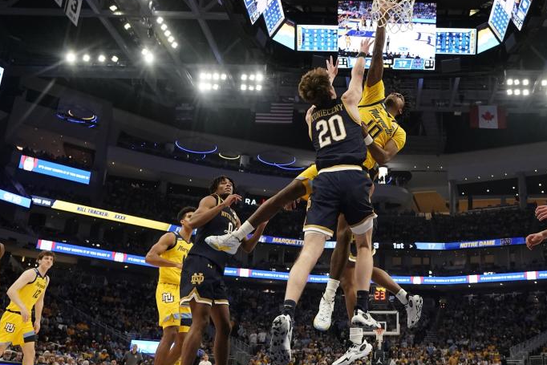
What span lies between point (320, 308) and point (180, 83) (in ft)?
64.4

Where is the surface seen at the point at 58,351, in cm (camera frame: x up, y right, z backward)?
(-618, -784, -2174)

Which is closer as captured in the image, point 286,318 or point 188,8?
point 286,318

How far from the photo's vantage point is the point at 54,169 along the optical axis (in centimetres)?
3274

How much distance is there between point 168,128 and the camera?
3840 cm

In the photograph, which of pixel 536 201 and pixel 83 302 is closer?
pixel 83 302

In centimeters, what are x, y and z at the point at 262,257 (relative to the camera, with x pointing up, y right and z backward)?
(-541, -76, -4212)

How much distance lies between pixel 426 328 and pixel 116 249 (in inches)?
760

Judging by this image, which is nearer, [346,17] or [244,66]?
[346,17]

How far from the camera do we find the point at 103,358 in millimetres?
21264

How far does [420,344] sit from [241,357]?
10622 millimetres

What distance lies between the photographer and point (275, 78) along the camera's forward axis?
861 inches

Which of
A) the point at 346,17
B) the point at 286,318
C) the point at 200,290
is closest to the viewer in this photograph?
the point at 286,318

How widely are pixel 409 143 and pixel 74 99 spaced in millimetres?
20999

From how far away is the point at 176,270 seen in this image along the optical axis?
800 centimetres

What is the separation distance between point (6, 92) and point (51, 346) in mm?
14759

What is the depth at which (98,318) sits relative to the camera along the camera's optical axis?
1135 inches

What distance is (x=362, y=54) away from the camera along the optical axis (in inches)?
206

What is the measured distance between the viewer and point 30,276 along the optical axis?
28.2 feet

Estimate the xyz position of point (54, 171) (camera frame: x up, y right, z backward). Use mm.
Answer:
(637, -12089, -32751)

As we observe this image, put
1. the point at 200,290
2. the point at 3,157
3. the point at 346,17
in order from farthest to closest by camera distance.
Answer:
1. the point at 3,157
2. the point at 346,17
3. the point at 200,290

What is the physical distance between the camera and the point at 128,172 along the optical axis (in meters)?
38.9

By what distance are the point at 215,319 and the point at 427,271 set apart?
33996mm
